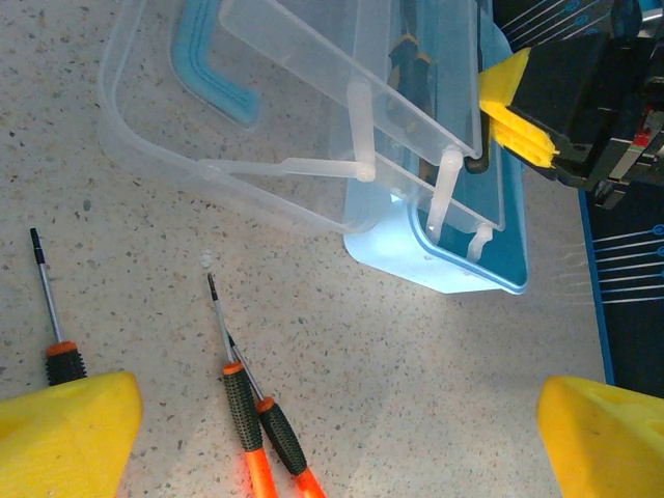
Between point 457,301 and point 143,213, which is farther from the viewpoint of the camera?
point 457,301

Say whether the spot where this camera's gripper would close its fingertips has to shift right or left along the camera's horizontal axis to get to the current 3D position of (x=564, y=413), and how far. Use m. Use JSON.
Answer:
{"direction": "right", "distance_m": 0.047}

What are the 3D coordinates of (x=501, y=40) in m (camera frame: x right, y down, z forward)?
(0.165, -0.202, 0.390)

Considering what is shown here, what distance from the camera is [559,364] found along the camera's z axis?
506mm

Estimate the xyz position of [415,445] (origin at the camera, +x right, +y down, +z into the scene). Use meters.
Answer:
(0.064, 0.150, 0.306)

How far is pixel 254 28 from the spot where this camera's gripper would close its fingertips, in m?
0.111

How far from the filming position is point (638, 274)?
660mm

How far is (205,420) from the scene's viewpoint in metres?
0.208

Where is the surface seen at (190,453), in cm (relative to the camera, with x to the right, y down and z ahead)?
(-7.0, 10.2, 19.9)

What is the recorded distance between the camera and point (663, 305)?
62.7 centimetres

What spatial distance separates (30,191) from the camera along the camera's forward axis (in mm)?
177

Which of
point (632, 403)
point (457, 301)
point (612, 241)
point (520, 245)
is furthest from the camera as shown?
point (612, 241)

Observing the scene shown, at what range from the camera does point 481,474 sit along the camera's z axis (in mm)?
354

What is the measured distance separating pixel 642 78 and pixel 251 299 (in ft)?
0.747

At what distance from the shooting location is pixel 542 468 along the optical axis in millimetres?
426

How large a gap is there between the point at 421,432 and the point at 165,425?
0.201 metres

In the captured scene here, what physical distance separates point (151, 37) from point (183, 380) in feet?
0.629

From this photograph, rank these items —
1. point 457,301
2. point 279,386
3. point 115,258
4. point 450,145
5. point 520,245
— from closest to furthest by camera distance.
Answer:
point 450,145 → point 115,258 → point 279,386 → point 520,245 → point 457,301

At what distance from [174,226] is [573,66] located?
8.75 inches

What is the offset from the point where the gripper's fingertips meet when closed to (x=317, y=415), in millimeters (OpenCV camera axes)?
(-10, 71, 161)

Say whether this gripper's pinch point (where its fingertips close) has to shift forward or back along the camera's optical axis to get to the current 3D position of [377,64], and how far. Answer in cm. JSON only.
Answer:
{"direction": "forward", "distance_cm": 6.1}

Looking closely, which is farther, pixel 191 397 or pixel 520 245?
pixel 520 245

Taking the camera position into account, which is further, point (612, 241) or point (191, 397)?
point (612, 241)

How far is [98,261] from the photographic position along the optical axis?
0.190m

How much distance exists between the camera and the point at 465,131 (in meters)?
0.187

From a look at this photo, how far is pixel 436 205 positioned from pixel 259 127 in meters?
0.129

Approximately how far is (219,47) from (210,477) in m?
0.253
